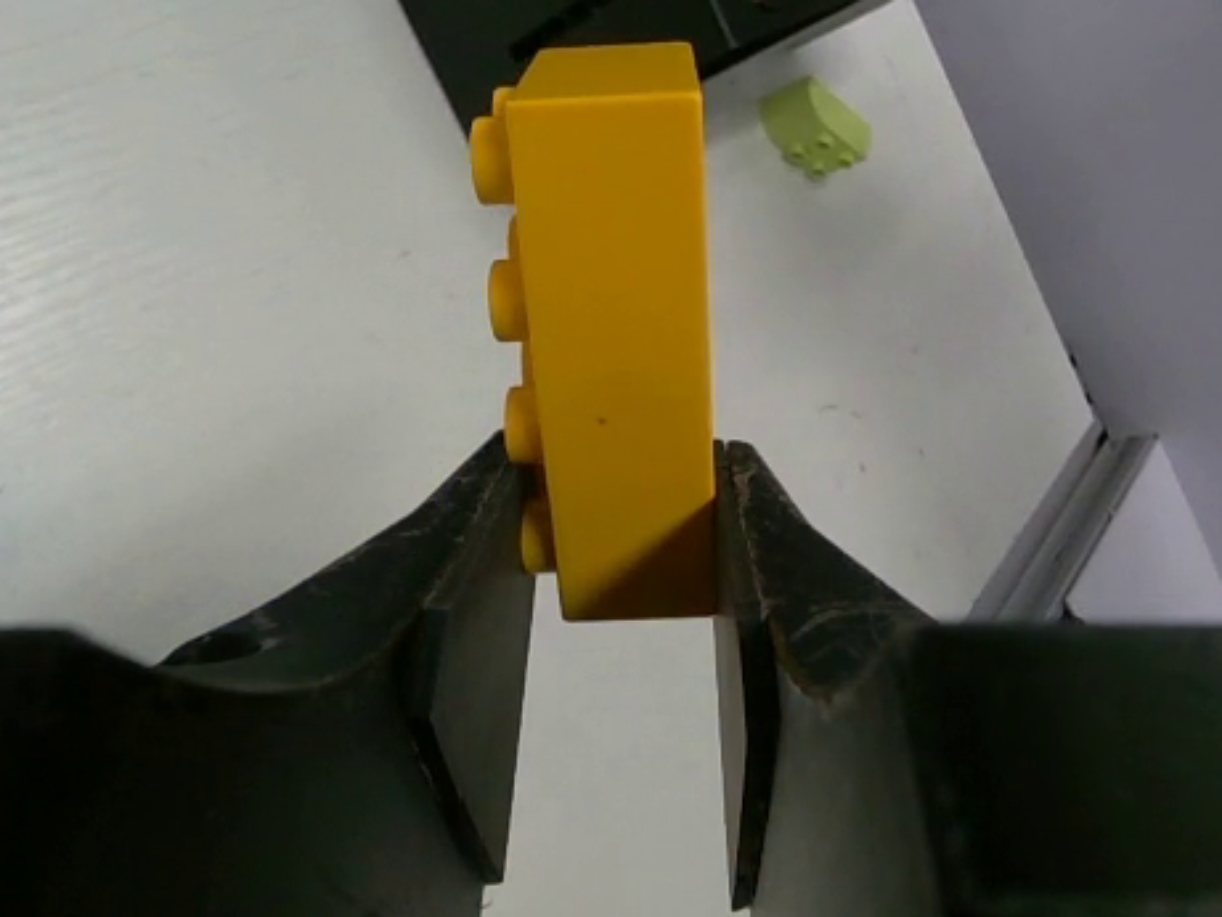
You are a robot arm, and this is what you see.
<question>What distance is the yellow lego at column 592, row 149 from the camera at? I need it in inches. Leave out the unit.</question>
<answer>4.0</answer>
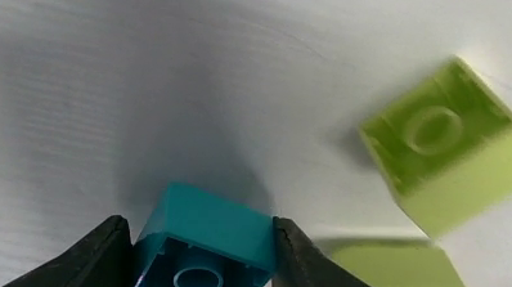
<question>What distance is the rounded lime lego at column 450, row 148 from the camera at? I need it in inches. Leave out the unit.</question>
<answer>4.6</answer>
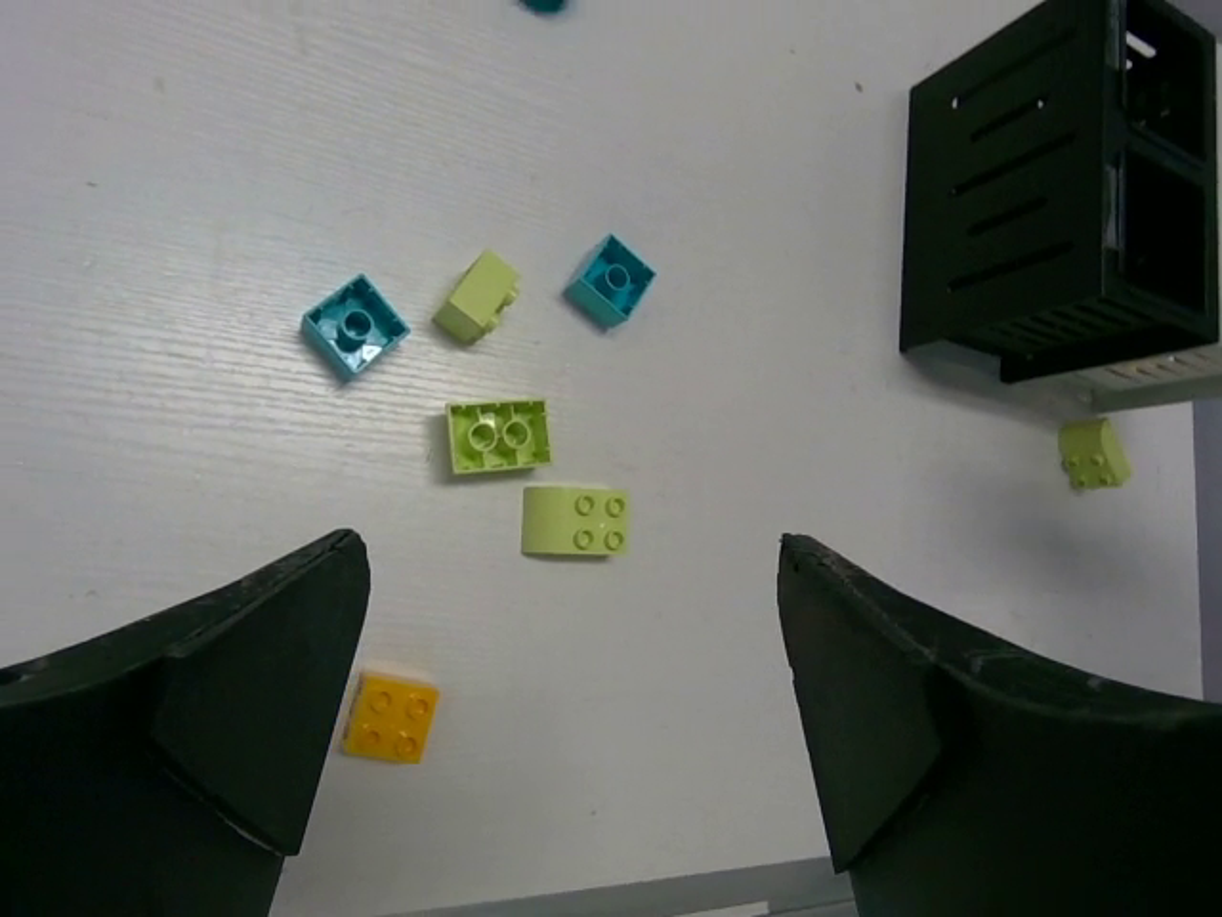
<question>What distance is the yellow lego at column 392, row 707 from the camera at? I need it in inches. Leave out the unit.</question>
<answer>12.4</answer>
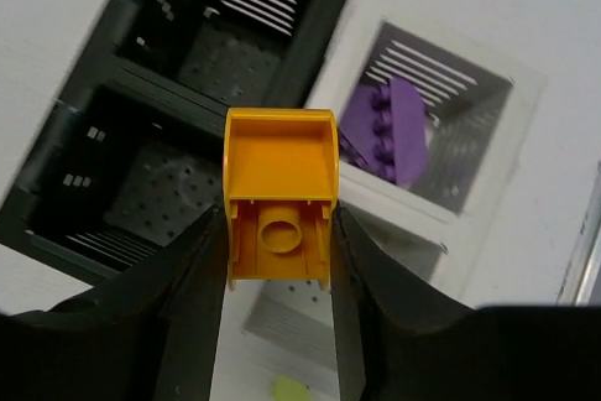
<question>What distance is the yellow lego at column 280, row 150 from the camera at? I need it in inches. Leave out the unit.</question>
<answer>5.6</answer>
